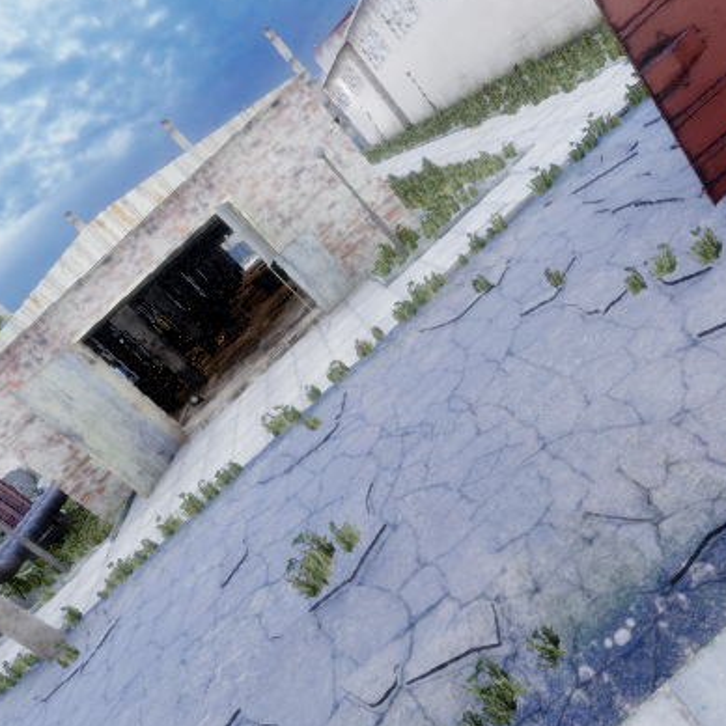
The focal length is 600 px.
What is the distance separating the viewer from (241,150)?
16.2 meters

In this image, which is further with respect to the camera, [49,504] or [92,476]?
[49,504]

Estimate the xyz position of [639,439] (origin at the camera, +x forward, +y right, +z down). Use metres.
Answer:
(4.49, 2.18, 0.60)

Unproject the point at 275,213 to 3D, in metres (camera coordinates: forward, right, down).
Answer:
(16.67, -2.31, -4.06)

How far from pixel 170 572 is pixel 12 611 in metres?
3.27

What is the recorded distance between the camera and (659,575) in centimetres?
361

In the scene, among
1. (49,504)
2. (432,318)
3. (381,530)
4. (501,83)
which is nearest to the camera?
(381,530)

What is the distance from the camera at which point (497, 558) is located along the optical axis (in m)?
4.81

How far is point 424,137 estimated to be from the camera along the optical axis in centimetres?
3392

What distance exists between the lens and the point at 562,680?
11.8 feet

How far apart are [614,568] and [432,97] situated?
3955 cm

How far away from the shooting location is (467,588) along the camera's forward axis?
4.81 meters

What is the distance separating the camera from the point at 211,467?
13.7 metres

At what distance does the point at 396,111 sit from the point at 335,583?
158 feet

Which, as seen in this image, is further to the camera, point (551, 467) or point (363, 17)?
point (363, 17)

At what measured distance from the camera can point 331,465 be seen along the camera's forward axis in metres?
8.81

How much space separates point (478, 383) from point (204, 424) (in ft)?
39.4

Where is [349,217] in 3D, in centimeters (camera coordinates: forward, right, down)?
(1697, -29, -409)

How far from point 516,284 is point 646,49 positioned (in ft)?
12.1

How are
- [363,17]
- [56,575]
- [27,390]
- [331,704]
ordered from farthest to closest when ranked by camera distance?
[363,17]
[56,575]
[27,390]
[331,704]

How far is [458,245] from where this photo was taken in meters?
12.8

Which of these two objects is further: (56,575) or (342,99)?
(342,99)

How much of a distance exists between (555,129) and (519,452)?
11.4 meters
